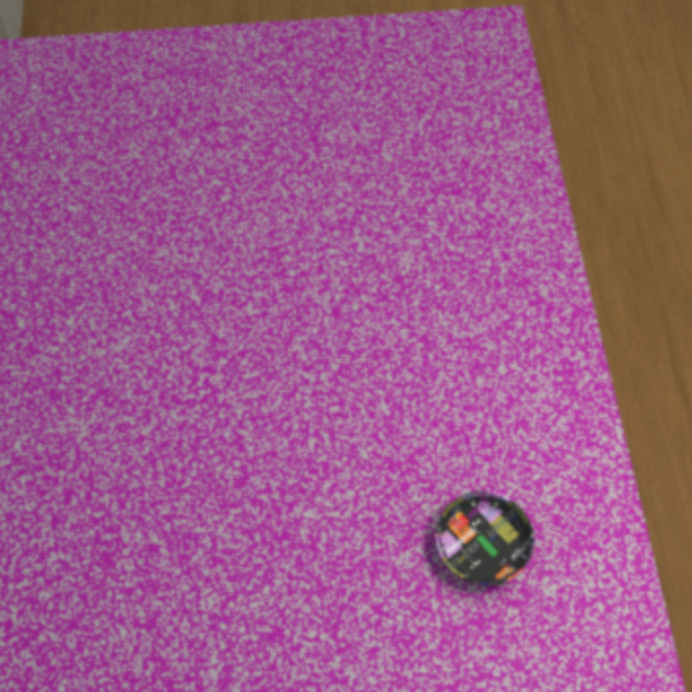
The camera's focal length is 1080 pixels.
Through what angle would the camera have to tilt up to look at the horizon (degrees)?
60 degrees
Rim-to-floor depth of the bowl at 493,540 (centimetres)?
2.1 cm
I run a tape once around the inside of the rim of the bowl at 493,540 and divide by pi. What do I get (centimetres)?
9.1 cm
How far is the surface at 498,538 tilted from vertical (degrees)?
90 degrees
